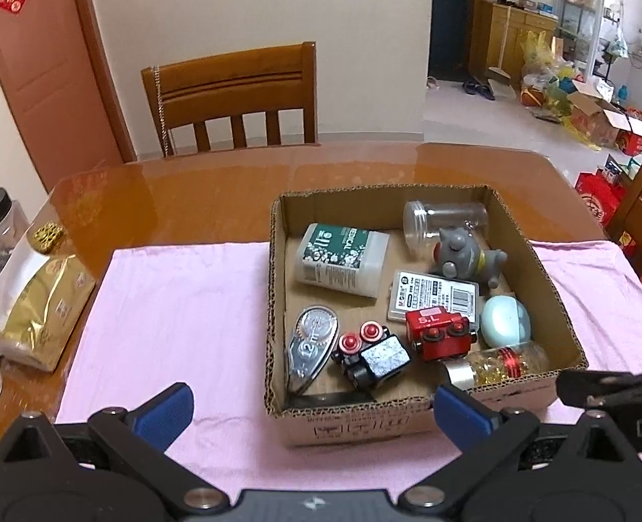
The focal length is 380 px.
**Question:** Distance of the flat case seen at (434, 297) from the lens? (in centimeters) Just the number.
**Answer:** 34.2

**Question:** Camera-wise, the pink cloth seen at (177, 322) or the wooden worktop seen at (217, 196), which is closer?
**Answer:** pink cloth

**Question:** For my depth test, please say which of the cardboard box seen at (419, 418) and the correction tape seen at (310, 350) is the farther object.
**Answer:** correction tape

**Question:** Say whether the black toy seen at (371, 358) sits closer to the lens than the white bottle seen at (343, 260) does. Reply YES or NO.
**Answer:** YES

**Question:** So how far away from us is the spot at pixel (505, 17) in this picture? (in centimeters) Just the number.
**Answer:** 267.5

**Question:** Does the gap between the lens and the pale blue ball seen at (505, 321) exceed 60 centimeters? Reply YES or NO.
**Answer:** NO

